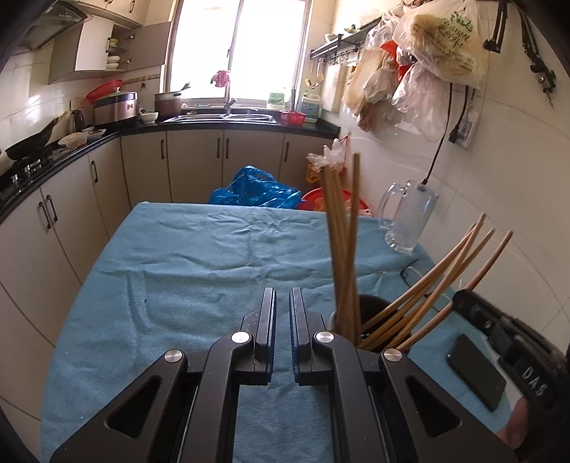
**Question:** how far away is point (x=383, y=266) from the camera in this shot
**Answer:** ~0.393m

**Question:** Depth order question: does point (x=313, y=314) come after point (x=267, y=166) going away from the camera? (Y/N)
**Answer:** N

**Question:** how far is it point (x=457, y=246) to point (x=383, y=266)
**Answer:** ~0.246m

**Question:** What's the depth of point (x=263, y=213) in this frame?
**Answer:** ~0.480m

**Question:** nearer the camera? point (x=457, y=246) or point (x=197, y=368)
**Answer:** point (x=197, y=368)

**Question:** What's the z-distance of point (x=456, y=159) from the camera?
**Answer:** ~0.455m

